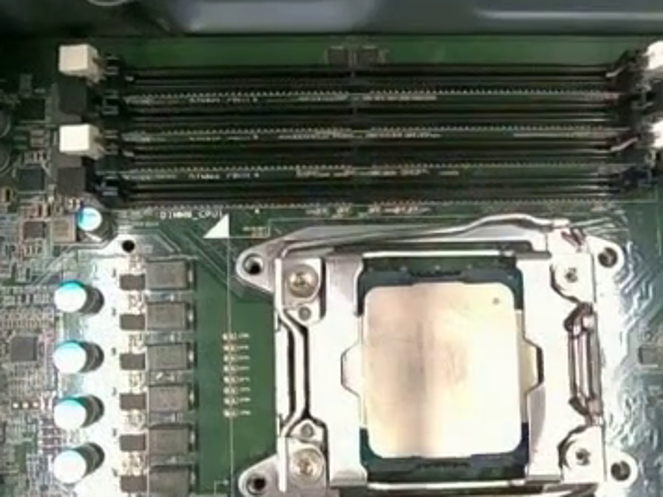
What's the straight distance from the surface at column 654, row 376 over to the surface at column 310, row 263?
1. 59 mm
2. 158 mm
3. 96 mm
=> 3.
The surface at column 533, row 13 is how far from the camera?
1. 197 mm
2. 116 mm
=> 1.
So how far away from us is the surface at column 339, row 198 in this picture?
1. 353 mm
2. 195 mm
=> 2.
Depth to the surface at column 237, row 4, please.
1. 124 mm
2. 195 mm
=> 2.
